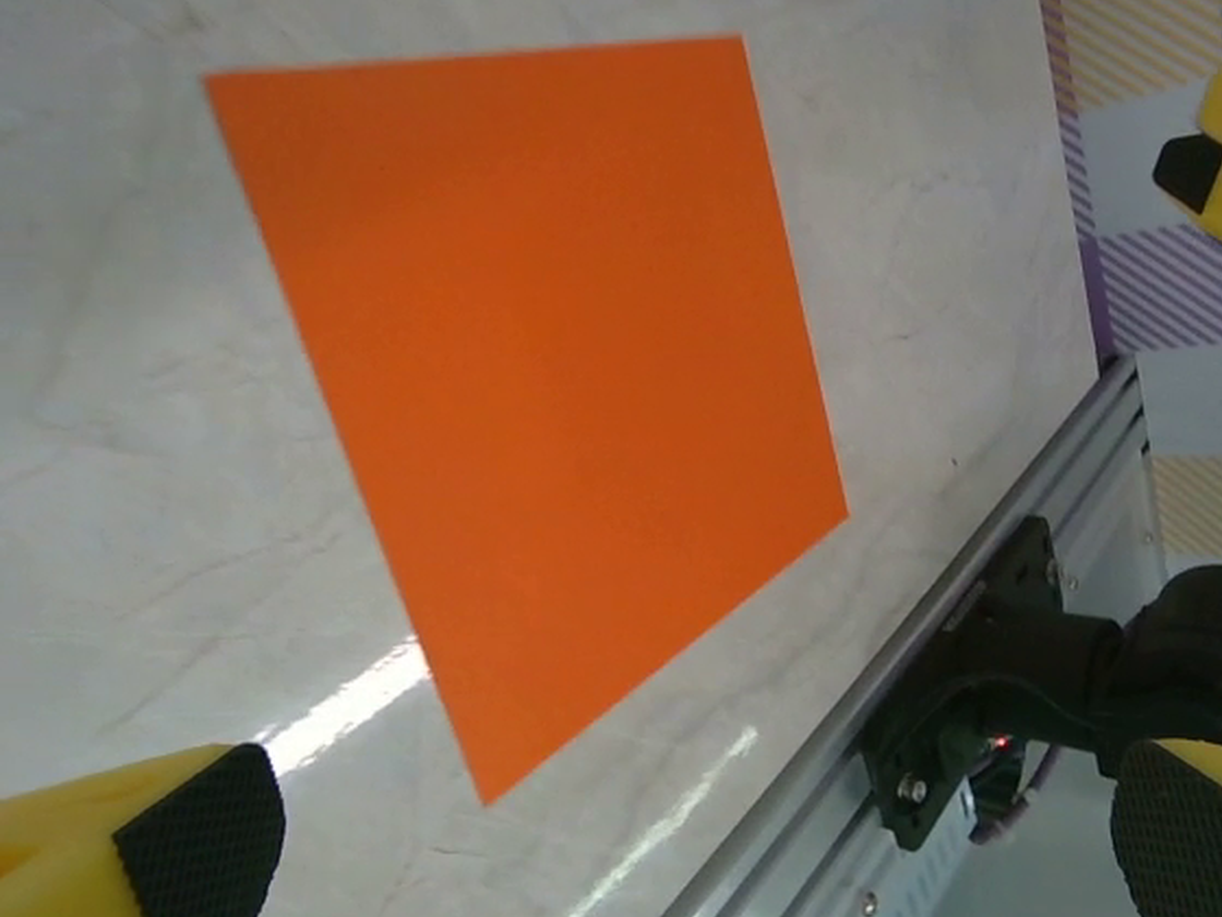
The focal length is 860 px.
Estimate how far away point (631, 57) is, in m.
0.265
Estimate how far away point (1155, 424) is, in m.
0.644
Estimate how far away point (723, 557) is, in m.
0.301
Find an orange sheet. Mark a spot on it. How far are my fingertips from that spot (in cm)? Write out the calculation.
Where the fingertips would meet: pixel (692, 785), depth ≈ 9.3 cm
Orange sheet: pixel (531, 256), depth ≈ 23.9 cm
Ahead = object depth - fingertip depth = 23.9 - 9.3 = 14.6 cm
Right of the fingertips ≈ -4.4 cm
Down from the fingertips ≈ -9.2 cm
Straight-line distance = √(ahead² + right² + down²) = √(14.6² + (-4.4)² + (-9.2)²) = 17.8 cm
